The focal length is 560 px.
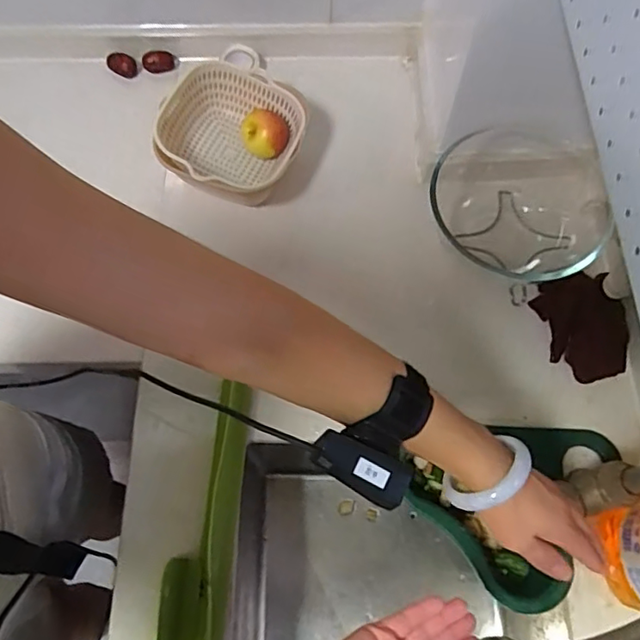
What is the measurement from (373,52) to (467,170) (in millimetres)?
229

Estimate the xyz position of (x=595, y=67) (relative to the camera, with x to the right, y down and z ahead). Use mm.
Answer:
(210, -193, 429)

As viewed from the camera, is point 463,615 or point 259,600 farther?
point 259,600

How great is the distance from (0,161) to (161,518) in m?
0.447

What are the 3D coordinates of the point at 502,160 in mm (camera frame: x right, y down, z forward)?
(236, -206, 727)

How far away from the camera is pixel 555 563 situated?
45.3cm

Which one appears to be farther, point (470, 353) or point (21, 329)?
point (470, 353)

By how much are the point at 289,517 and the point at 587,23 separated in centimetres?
67.0

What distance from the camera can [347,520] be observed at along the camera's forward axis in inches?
31.07

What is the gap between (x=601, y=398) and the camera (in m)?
0.641

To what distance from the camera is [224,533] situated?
578 mm

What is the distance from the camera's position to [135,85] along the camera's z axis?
822 mm

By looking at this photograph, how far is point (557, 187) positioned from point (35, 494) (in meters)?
0.724

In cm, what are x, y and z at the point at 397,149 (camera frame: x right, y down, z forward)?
(10.8, -23.7, 78.0)

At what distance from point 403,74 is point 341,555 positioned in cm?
67.6

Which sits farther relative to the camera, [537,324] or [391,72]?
[391,72]

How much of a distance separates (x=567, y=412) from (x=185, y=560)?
44.7 centimetres

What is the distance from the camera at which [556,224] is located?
0.693 metres

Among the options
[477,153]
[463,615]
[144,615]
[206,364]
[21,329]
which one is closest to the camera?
[206,364]

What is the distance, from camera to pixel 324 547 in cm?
77.8

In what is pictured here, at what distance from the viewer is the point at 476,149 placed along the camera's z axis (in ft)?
2.319

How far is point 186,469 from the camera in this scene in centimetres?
63.7

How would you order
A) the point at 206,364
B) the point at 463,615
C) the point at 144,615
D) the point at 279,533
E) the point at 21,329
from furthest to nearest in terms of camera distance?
the point at 279,533 → the point at 21,329 → the point at 144,615 → the point at 463,615 → the point at 206,364
